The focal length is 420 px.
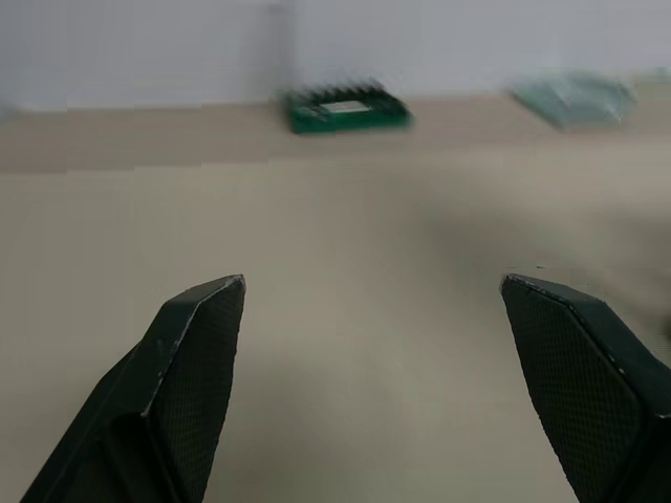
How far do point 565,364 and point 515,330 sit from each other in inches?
0.88

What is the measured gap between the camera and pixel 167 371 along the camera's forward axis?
0.061m

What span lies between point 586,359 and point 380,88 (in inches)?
24.03

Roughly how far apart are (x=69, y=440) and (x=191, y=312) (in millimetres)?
25

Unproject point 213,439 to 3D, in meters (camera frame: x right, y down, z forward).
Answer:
(-0.023, 0.035, 0.077)

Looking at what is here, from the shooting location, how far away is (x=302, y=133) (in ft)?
1.676

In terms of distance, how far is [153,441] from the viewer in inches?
2.28

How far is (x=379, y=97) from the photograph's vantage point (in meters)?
0.554

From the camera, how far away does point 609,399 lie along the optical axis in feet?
0.205

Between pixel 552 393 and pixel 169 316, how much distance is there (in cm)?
7.3

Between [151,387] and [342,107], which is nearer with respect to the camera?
[151,387]

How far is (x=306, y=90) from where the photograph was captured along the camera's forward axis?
60.0 centimetres

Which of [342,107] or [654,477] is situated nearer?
[654,477]

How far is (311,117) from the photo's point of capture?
1.660 feet

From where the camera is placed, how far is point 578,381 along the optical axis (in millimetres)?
70

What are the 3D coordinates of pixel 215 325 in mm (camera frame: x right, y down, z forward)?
(-24, 14, 81)

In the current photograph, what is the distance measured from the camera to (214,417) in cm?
7.8

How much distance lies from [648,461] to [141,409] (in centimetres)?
7.1

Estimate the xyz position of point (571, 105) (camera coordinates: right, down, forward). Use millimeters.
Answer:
(324, -203, 562)
